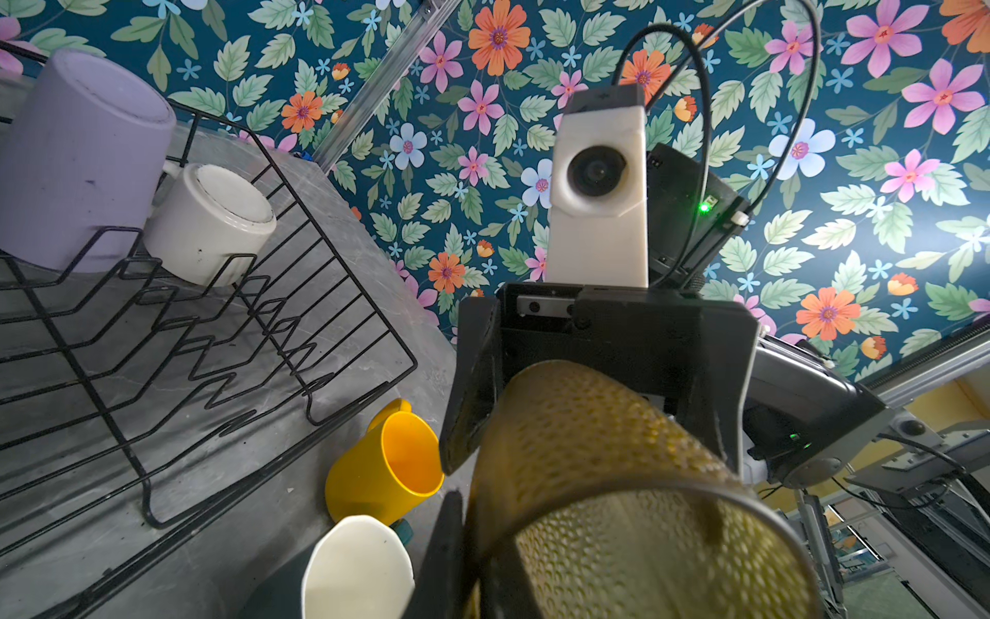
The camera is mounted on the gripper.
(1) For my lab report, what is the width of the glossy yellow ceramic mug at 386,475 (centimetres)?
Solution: Approximately 7.6 centimetres.
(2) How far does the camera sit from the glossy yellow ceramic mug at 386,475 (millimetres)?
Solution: Maybe 297 millimetres.
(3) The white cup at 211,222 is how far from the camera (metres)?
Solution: The depth is 0.304 metres.
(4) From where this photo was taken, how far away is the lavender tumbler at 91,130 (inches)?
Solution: It's 8.6 inches away.
